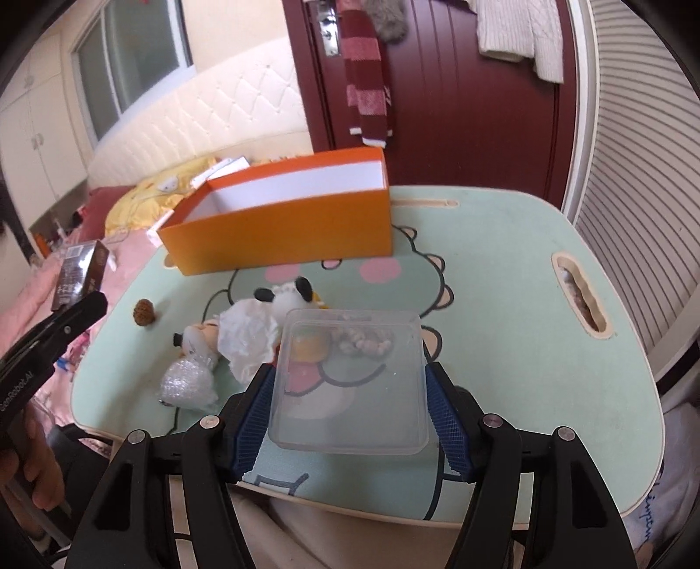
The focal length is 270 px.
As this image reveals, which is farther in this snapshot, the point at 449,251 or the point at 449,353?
the point at 449,251

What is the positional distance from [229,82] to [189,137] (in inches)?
12.53

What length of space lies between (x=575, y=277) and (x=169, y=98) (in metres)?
1.332

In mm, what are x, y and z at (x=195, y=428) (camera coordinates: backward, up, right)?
(-67, -40, -48)

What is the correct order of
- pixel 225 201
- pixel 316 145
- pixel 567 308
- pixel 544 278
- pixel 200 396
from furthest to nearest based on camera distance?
pixel 316 145
pixel 225 201
pixel 544 278
pixel 567 308
pixel 200 396

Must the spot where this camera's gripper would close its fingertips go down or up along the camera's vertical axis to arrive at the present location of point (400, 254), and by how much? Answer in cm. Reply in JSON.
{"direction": "up", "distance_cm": 7.6}

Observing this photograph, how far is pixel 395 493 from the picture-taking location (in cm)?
11.3

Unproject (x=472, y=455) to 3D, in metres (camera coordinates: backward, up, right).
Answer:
(-0.061, -0.045, 0.035)

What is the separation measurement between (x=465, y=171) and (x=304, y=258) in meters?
0.674

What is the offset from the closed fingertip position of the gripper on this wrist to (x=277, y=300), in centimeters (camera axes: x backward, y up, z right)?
(-2.1, 3.5, -4.2)

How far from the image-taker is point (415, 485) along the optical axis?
0.375 ft

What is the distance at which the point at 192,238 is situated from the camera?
233 millimetres

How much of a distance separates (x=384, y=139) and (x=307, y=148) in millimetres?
286

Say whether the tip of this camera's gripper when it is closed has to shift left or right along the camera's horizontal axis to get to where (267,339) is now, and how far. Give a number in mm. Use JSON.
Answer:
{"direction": "left", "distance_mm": 53}

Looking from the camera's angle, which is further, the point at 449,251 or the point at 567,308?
the point at 449,251

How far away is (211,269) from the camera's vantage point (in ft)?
0.865

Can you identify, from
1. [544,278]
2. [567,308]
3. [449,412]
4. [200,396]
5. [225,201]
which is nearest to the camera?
[449,412]

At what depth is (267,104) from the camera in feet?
2.214

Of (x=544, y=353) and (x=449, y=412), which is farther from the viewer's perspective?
(x=544, y=353)

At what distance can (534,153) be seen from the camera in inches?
21.93

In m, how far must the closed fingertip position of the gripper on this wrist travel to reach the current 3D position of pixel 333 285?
0.108

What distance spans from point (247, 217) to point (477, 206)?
0.836 ft

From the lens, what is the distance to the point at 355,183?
11.92 inches

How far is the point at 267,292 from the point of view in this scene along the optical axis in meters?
0.155

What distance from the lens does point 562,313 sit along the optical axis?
16.8 cm

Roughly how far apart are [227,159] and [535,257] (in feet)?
3.112

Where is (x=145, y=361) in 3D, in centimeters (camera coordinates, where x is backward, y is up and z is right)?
(-19.5, -5.9, -19.2)
